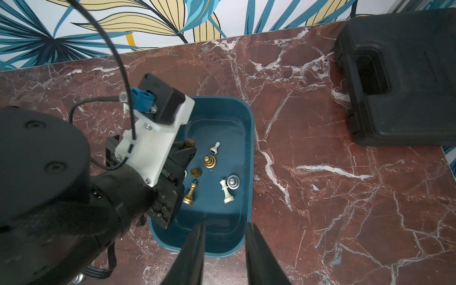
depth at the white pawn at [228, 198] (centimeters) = 29.6
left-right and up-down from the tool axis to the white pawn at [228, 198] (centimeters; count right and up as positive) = (+0.7, -13.4)
